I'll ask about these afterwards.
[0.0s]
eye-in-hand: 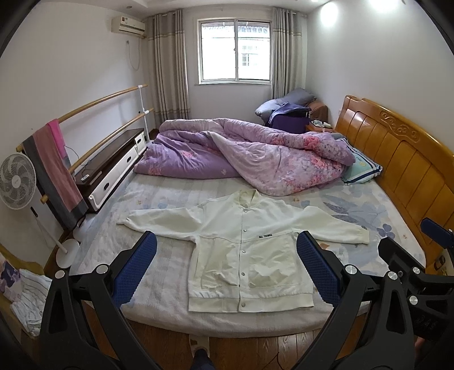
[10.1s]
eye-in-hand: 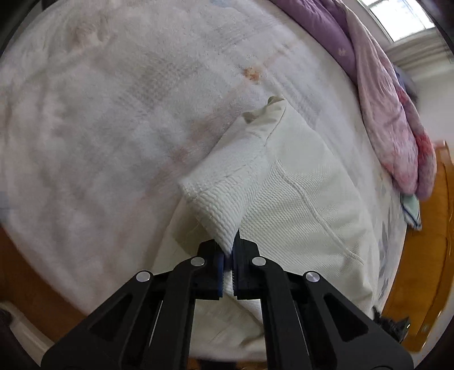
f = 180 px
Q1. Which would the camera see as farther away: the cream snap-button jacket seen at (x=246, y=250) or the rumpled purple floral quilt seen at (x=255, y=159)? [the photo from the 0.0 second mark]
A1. The rumpled purple floral quilt.

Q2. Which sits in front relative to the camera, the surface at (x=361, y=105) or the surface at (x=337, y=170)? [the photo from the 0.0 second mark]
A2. The surface at (x=337, y=170).

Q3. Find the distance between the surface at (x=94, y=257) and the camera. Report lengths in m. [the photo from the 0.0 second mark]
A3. 0.62 m.

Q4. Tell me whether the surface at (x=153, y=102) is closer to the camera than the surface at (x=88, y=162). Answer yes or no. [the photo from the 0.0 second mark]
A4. No.

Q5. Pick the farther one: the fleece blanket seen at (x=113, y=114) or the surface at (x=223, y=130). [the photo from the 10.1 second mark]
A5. The surface at (x=223, y=130).

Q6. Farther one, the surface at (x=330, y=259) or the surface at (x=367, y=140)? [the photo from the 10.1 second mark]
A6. The surface at (x=367, y=140).

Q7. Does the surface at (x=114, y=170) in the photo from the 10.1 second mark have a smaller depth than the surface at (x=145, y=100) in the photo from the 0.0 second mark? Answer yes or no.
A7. Yes.

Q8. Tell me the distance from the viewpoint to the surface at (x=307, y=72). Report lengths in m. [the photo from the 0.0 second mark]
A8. 2.61 m.

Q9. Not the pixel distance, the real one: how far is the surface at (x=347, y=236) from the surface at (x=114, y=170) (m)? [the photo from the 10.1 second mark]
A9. 0.40 m.

